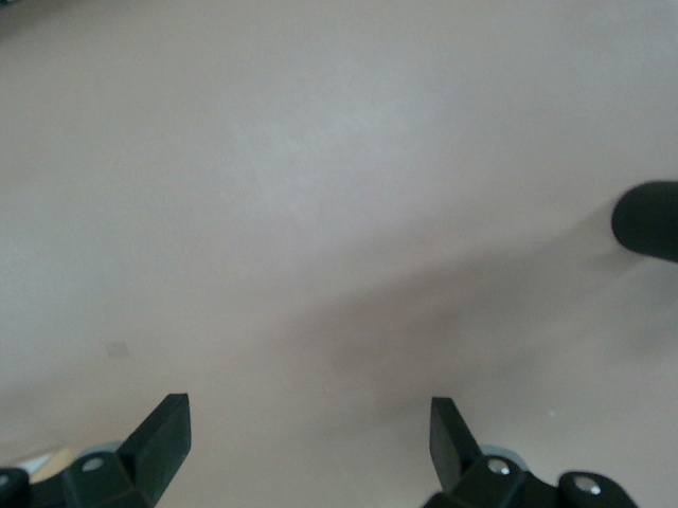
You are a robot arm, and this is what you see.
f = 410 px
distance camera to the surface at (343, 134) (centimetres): 52.3
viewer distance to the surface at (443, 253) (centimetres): 54.5
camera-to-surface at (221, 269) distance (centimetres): 55.5
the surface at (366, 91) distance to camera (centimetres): 51.4
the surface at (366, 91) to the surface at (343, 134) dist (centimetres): 6.0
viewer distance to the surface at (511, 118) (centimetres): 51.5
